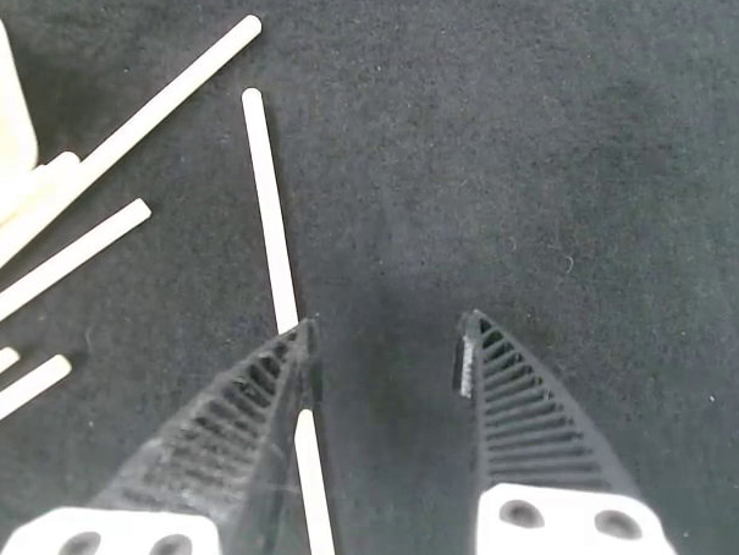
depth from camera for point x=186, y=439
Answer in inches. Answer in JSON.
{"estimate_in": 3.7}
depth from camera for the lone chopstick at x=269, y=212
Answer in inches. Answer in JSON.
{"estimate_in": 6.5}
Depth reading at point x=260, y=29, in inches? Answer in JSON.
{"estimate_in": 6.9}
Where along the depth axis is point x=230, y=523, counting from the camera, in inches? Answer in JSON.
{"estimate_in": 3.1}
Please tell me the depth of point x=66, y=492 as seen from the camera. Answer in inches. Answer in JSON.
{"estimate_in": 5.9}
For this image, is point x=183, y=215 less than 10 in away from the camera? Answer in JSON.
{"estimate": true}
